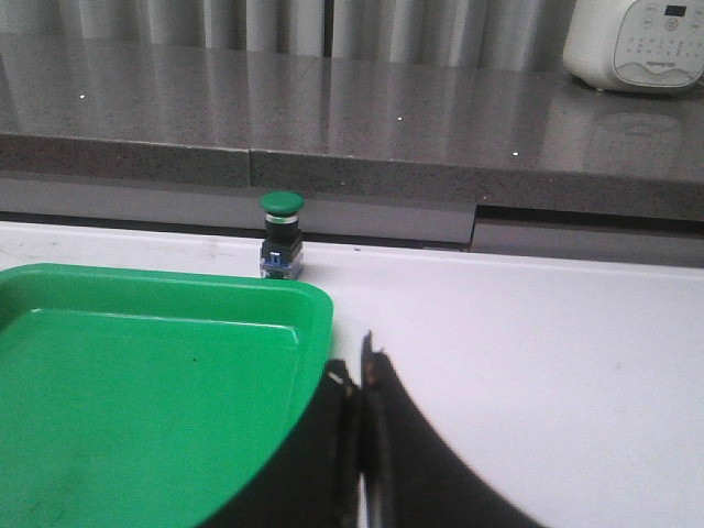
Give me the direct distance from the green button at <283, 233> to point <557, 305>. (in m)
=> 0.250 m
Give me the direct distance from the white appliance at <638, 45> to point <249, 403>. (in m)
=> 0.810 m
Give me the direct distance from point <55, 232> to point <297, 235>. (in m)
=> 0.255 m
Give me the direct distance from point <461, 474> to point <114, 485>. (in m)
=> 0.274 m
the depth at point <249, 403>? (in m)
=> 0.348 m
The green button at <283, 233> or the white appliance at <638, 45>, farther from camera?
=> The white appliance
Work out how far point <557, 305> is from the camera's viewpoint. (in m)
=> 0.483 m
What distance separates point <323, 494> from the camera? (in m)
=> 0.067 m
